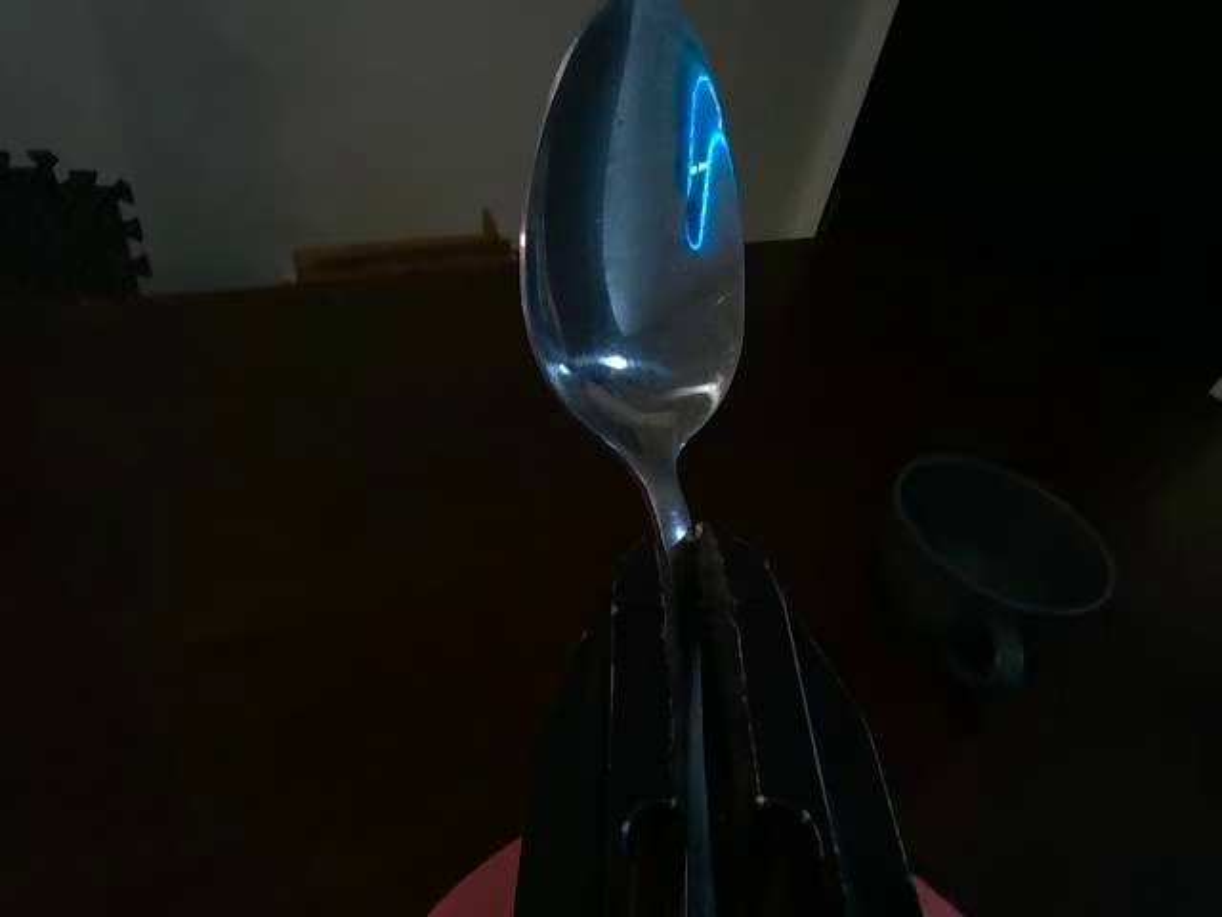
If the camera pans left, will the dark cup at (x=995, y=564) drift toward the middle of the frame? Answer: no
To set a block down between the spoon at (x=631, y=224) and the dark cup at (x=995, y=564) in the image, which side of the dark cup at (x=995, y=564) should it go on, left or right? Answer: left
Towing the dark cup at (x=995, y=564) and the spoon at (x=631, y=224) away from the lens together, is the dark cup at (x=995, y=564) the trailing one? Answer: no
